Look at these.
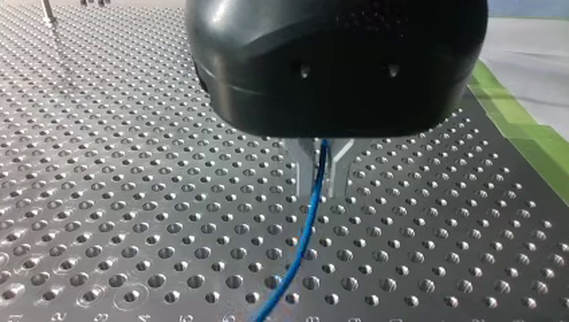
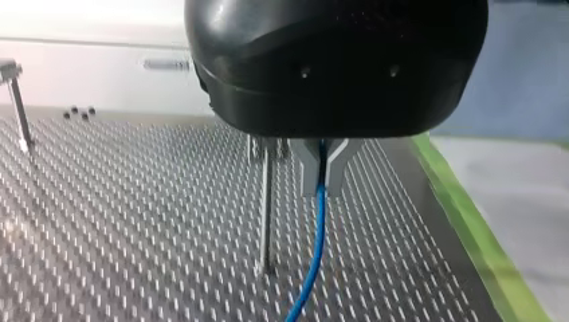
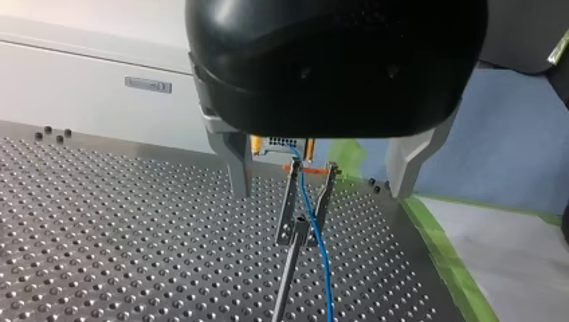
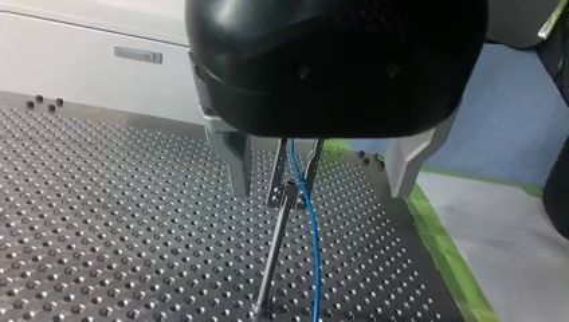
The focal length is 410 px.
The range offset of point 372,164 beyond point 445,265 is 0.228 meters.
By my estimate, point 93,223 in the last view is 0.406 meters from the camera.
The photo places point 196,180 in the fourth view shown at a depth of 0.528 meters.
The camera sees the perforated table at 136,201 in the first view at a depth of 0.267 meters.
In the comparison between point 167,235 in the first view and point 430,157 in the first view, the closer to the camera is point 167,235 in the first view.
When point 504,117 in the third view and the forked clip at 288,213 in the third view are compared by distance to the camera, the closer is the forked clip at 288,213 in the third view.
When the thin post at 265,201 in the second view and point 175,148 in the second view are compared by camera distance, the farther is point 175,148 in the second view.
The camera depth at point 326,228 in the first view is 0.251 meters.
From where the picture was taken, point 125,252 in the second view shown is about 0.379 meters away.
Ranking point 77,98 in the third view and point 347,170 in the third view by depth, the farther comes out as point 77,98 in the third view.
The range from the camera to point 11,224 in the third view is 0.415 meters.
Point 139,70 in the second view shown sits 1.170 meters from the camera.
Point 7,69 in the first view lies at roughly 0.446 meters from the camera.
